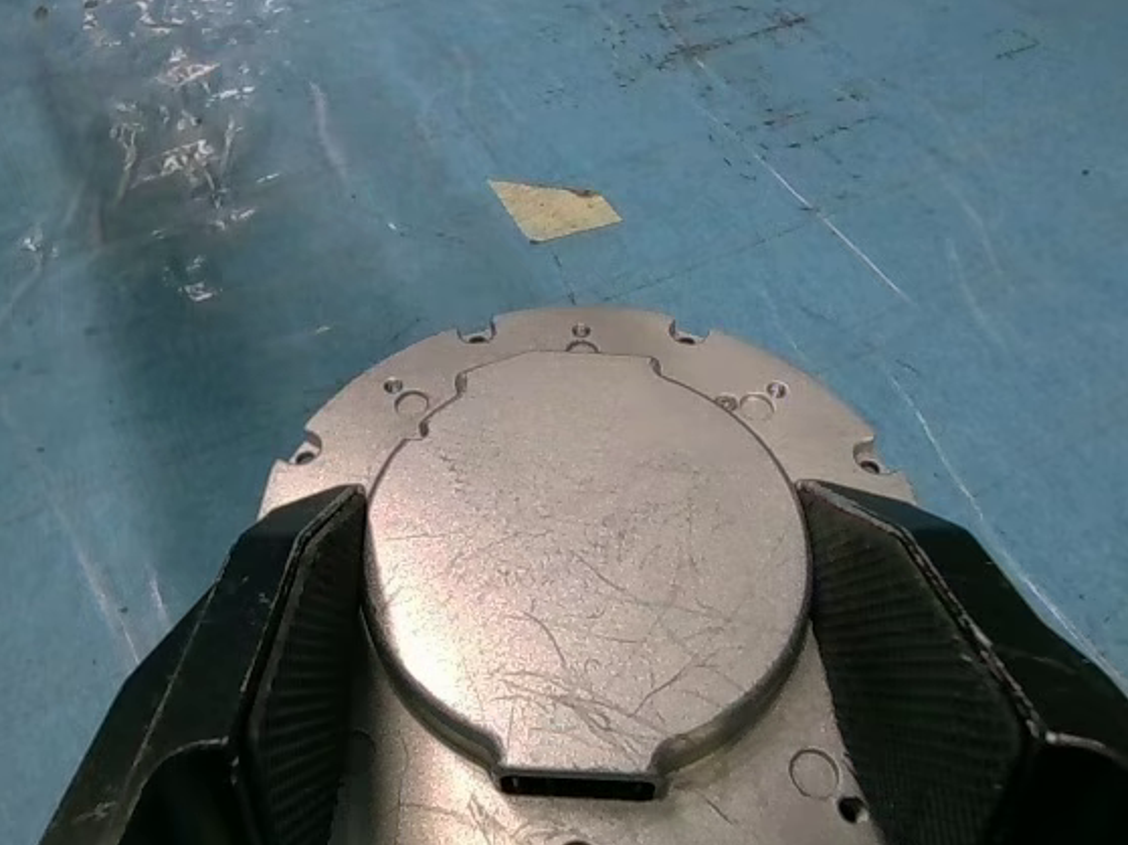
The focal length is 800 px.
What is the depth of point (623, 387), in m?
0.108
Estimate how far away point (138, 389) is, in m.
0.177
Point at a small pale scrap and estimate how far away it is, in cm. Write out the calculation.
Position in the image: (544, 211)
Edges: (505, 210), (620, 221)
Size in the image = √((620 − 505)² + (221 − 210)²) = 116 px
True size ≈ 3.0 cm
Depth = focal length × true size / size in the image = 800 × 3.0 / 116 = 20.7 cm
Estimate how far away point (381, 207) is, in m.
0.212
